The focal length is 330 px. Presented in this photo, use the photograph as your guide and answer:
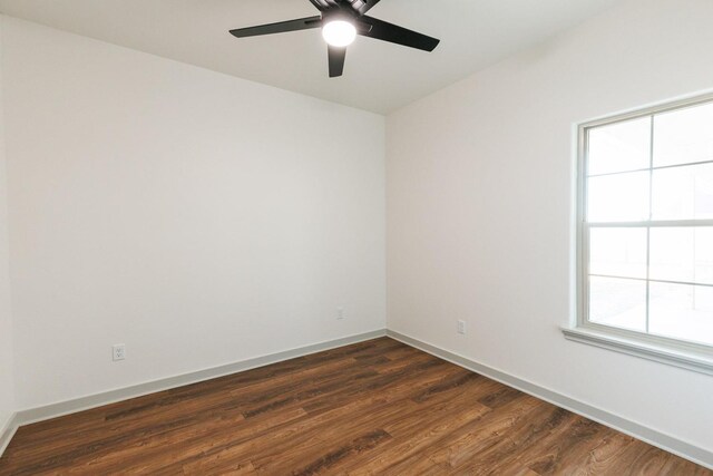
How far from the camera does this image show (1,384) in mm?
2047

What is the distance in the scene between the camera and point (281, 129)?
129 inches

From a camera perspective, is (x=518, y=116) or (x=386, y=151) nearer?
(x=518, y=116)

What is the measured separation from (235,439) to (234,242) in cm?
161

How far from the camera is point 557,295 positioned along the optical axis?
2457 mm

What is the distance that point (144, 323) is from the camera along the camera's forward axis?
2.64 meters

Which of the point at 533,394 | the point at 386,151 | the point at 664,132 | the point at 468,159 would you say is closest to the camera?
the point at 664,132

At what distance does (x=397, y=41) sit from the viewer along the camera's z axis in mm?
1861

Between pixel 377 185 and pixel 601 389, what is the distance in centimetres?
282

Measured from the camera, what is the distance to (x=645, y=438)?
2.03m

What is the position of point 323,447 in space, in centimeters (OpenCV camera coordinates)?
(-20, 128, 202)

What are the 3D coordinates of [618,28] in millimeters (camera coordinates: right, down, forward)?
(1661, -1326, 2088)

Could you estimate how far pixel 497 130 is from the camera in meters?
2.83

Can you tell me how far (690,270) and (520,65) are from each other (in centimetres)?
184

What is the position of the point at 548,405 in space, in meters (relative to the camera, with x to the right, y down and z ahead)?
(1.42, 1.24, 2.44)

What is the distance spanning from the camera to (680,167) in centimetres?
197

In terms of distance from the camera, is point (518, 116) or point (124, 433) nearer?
point (124, 433)

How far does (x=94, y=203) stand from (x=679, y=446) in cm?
411

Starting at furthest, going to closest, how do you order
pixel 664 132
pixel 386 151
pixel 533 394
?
pixel 386 151
pixel 533 394
pixel 664 132

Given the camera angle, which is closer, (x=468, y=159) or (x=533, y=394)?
(x=533, y=394)

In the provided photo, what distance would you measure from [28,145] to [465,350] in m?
3.79

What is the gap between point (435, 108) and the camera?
340 centimetres

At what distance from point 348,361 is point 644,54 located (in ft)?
10.6
